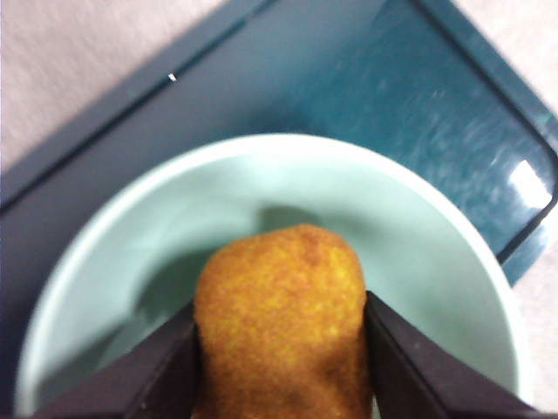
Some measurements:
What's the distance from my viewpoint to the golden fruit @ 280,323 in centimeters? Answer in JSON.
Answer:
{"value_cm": 9.1}
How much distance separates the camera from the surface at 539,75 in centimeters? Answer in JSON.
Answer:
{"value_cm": 18.2}
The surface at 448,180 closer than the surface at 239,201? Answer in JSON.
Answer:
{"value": false}
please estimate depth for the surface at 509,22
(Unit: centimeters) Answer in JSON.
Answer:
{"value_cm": 18.3}
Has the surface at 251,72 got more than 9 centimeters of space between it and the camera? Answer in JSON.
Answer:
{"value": true}
